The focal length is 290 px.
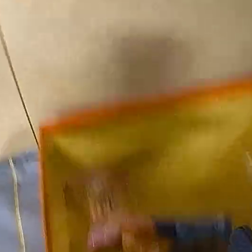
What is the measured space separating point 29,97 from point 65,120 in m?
0.068

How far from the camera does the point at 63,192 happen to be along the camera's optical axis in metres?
0.302

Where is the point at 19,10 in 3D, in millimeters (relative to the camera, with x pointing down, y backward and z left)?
(-124, -280, 111)

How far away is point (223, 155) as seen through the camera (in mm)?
383

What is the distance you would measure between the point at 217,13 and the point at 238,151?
7.48 inches

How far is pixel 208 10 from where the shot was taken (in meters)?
0.349

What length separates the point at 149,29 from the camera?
1.122ft

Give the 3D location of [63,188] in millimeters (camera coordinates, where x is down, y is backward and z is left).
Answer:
(66, -302, 67)

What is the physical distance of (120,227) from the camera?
0.294 metres

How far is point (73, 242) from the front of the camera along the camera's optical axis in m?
0.277

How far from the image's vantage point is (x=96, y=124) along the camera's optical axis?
31.7cm

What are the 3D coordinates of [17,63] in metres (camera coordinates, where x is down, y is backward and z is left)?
(-0.074, -0.313, 0.123)

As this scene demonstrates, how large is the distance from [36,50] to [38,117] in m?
0.091

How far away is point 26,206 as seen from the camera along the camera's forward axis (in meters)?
0.345

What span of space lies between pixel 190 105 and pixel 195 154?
0.246 ft

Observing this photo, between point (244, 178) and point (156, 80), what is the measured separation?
177 mm

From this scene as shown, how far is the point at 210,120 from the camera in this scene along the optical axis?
1.178 ft

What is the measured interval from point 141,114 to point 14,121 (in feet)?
0.535
